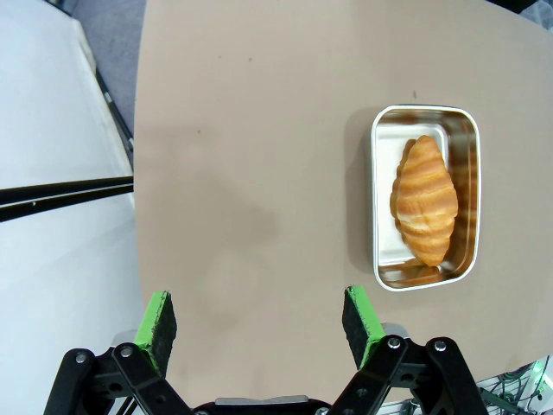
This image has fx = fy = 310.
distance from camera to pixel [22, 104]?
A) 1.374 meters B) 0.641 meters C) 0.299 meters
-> B)
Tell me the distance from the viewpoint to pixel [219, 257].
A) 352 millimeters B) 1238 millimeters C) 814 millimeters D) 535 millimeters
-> A)
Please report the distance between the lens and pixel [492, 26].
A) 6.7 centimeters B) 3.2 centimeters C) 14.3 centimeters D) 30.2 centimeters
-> D)
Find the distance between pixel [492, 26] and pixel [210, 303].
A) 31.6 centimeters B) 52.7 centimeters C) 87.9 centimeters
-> B)
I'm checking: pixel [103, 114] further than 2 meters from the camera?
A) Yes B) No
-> B)
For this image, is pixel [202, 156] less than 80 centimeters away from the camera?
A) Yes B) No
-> A)
